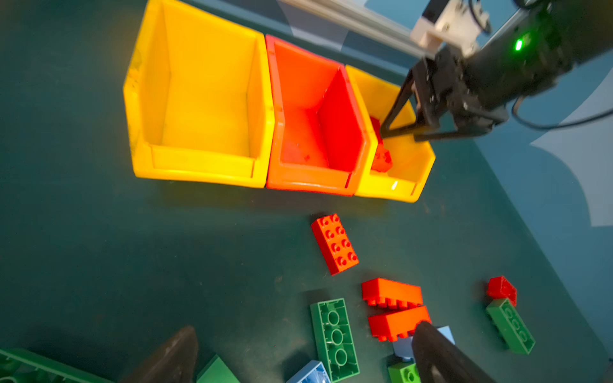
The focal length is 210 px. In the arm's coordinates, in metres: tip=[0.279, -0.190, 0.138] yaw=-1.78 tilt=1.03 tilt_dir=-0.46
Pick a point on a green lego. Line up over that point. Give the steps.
Green lego: pixel (334, 338)
Where the gripper would land: (246, 338)
Gap right in the image ≈ 0.084 m
Gap up in the image ≈ -0.002 m
Image right, in the arm's axes = (cos(yaw), sin(yaw)) = (cos(-1.78), sin(-1.78)) = (-0.208, -0.978)
Image up, in the arm's axes = (-sin(yaw), cos(yaw)) = (0.978, -0.208)
Move = gap right × image right + gap up × image up = 0.084 × (-0.208, -0.978) + (-0.002) × (0.978, -0.208) = (-0.019, -0.082) m
Goal = tip + move = (0.279, -0.190) + (-0.019, -0.082) = (0.260, -0.272) m
Length of the move = √((-0.019)² + (-0.082)²) = 0.084 m
Lined up before moving (within 0.02 m)? 0.084 ≥ 0.02, so no
